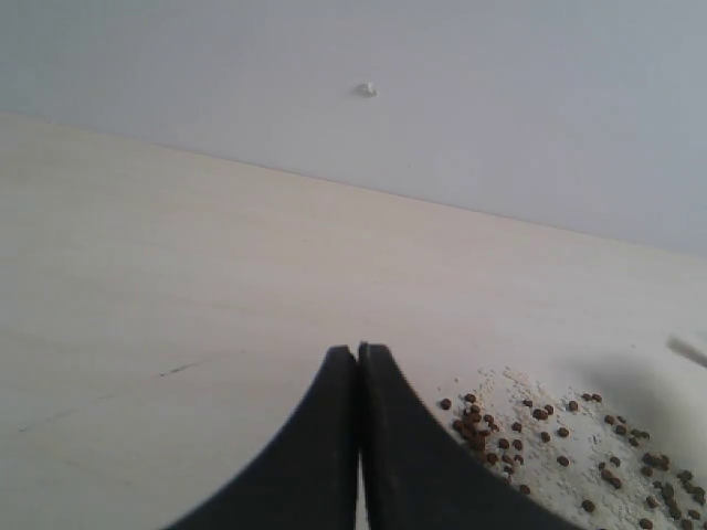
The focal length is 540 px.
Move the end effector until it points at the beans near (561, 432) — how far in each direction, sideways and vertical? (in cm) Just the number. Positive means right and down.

(15.9, 21.3)

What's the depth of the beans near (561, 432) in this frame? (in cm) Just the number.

42.0

